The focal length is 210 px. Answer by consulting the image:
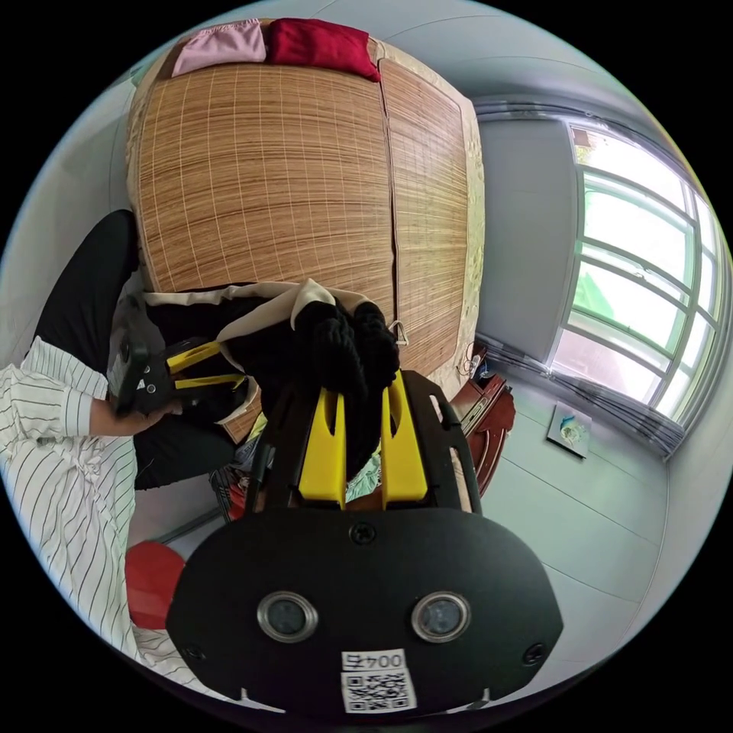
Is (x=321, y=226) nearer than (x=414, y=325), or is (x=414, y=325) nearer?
(x=321, y=226)

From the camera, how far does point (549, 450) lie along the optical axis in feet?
5.174

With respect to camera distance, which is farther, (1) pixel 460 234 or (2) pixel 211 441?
(1) pixel 460 234

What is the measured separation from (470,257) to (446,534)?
5.676ft

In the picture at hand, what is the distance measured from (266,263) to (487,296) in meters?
2.602

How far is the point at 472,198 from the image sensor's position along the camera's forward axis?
42.22 inches

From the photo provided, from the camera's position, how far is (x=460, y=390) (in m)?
2.059

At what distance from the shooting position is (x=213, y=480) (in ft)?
3.775

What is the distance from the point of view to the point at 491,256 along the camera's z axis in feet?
6.606

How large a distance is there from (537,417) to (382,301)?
230.1 centimetres

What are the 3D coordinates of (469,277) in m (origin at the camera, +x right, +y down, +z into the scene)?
(0.780, -0.712, 1.424)

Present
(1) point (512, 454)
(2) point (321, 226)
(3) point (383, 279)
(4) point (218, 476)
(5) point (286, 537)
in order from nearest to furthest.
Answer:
(5) point (286, 537), (2) point (321, 226), (3) point (383, 279), (4) point (218, 476), (1) point (512, 454)

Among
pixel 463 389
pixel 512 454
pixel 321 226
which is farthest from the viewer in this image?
pixel 463 389

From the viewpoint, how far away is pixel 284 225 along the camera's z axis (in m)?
0.526

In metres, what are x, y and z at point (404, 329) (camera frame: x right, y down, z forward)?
(0.200, -0.223, 1.114)

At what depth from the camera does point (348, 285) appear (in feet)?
2.594

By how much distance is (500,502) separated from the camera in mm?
1316

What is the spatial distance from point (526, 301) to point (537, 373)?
0.927m

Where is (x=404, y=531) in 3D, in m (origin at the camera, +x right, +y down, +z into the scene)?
(0.010, 0.042, 0.046)

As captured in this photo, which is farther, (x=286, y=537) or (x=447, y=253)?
(x=447, y=253)

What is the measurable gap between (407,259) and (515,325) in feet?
6.930

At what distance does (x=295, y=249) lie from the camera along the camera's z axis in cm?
58.9

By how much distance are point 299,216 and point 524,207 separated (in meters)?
2.381
